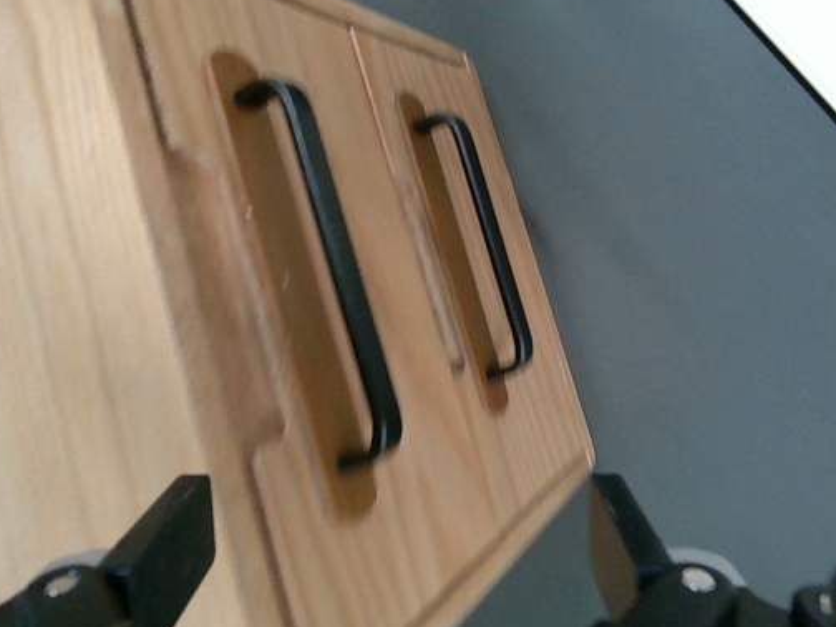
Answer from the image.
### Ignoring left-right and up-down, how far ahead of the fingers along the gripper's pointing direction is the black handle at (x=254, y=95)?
about 12.7 centimeters

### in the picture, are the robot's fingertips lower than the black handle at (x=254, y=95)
yes

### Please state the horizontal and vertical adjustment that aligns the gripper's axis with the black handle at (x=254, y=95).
left 6.6 centimeters / up 11.0 centimeters

